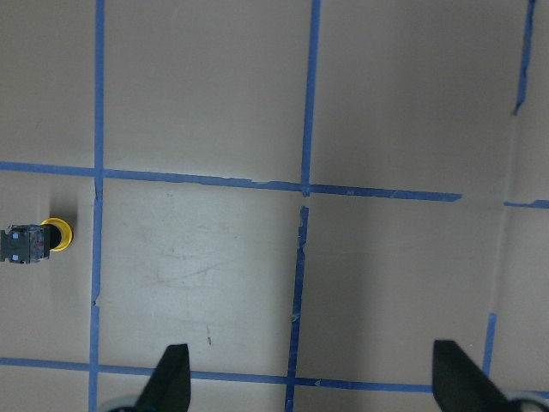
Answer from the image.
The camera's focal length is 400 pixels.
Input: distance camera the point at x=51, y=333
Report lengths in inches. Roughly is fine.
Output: About 19 in.
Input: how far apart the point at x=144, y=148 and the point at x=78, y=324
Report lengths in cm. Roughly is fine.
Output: About 23 cm.
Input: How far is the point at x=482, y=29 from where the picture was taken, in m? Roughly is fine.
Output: About 0.45 m.
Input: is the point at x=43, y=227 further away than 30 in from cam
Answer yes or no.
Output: No.
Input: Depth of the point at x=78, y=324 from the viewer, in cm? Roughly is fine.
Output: About 48 cm.
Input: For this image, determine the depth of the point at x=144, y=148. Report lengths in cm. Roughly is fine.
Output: About 46 cm.
